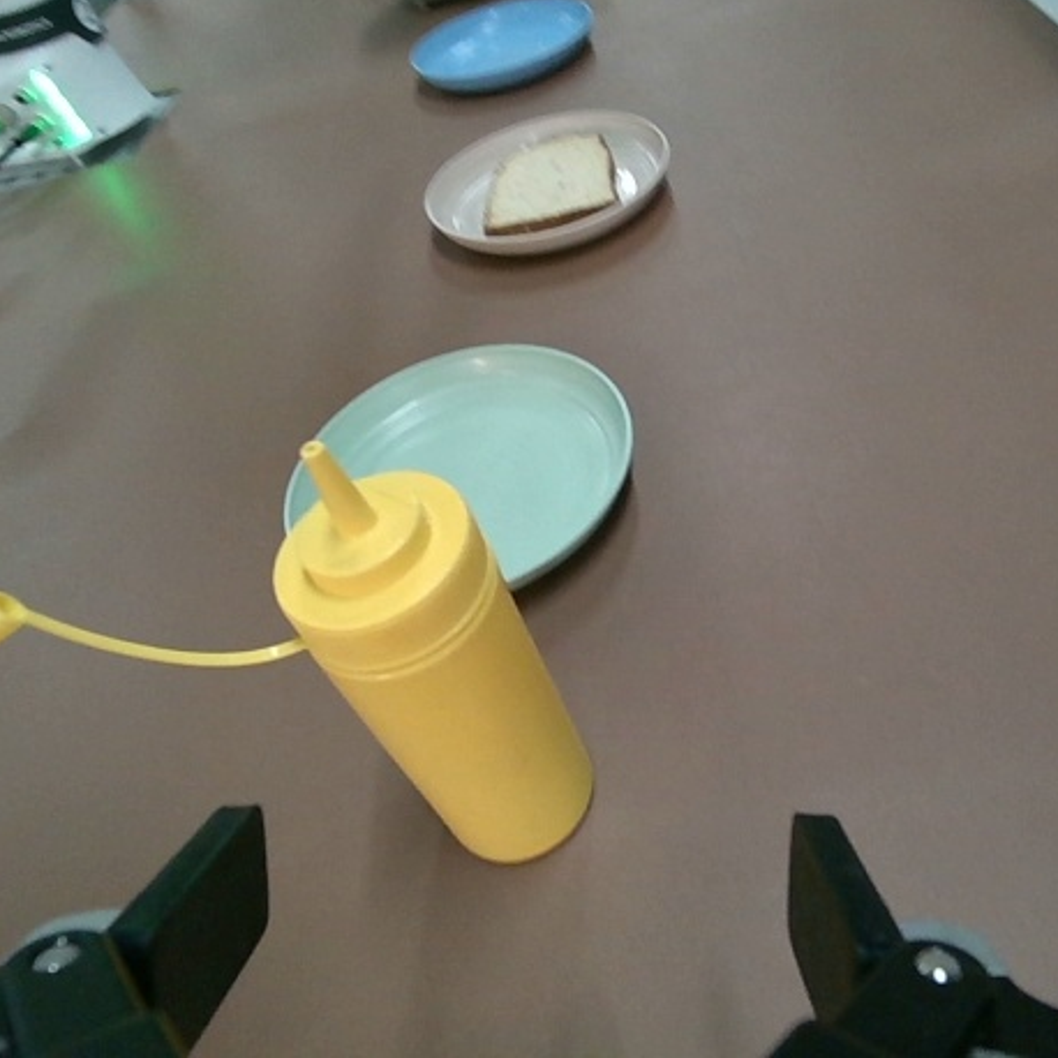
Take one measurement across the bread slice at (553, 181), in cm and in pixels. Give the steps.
Actual span ≈ 10.1 cm
Edges: (489, 198), (612, 167)
Span in pixels = √((612 − 489)² + (198 − 167)²) = 127 px
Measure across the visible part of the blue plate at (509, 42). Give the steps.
Actual span ≈ 19.3 cm
Edges: (419, 73), (592, 15)
Span in pixels = √((592 − 419)² + (73 − 15)²) = 182 px
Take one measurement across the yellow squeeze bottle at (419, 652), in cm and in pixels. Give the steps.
Actual span ≈ 5.7 cm
Edges: (350, 699), (509, 593)
Span in pixels = √((509 − 350)² + (699 − 593)²) = 191 px
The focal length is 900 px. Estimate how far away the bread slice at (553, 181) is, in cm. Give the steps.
Distance from the camera = focal length × actual span ÷ span in pixels = 900 × 10.1 ÷ 127 = 71.6 cm
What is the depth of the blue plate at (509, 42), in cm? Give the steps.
Distance from the camera = focal length × actual span ÷ span in pixels = 900 × 19.3 ÷ 182 = 95.4 cm
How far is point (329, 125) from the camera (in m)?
0.939
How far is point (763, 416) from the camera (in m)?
0.504
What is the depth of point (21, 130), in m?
0.991
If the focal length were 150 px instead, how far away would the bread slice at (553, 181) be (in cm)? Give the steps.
Distance from the camera = focal length × actual span ÷ span in pixels = 150 × 10.1 ÷ 127 = 11.9 cm
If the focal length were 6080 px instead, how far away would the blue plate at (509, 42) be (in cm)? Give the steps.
Distance from the camera = focal length × actual span ÷ span in pixels = 6080 × 19.3 ÷ 182 = 644.7 cm
